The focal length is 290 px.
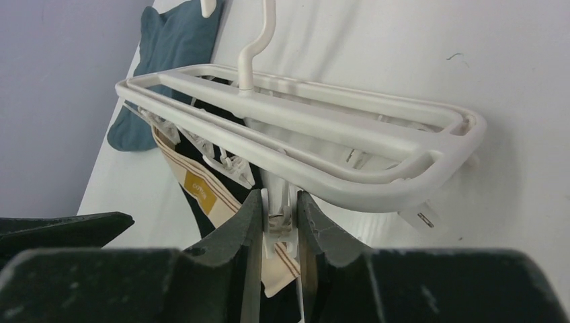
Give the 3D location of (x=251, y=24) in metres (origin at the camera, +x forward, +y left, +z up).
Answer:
(0.388, 0.044, 0.185)

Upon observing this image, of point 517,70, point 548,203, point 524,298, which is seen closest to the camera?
point 524,298

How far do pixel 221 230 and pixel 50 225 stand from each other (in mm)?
148

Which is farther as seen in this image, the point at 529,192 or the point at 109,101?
the point at 109,101

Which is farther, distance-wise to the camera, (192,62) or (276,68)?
(192,62)

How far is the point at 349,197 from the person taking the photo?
0.123 m

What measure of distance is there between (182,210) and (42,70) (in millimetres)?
447

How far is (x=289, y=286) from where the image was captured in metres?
0.249

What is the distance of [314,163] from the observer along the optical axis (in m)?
0.149

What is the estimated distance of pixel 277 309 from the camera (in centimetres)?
24.9

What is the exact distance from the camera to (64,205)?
0.611 metres

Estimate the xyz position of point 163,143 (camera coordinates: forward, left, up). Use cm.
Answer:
(32.6, 13.6, 2.1)

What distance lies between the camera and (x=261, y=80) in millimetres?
305

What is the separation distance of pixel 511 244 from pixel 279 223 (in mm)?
144

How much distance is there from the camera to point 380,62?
0.259 m

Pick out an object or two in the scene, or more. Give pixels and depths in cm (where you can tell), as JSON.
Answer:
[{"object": "hanger clip", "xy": [279, 223]}, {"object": "striped waistband", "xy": [201, 188], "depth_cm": 30.5}]

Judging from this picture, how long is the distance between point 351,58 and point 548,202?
0.188m

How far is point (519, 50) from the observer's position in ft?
0.651
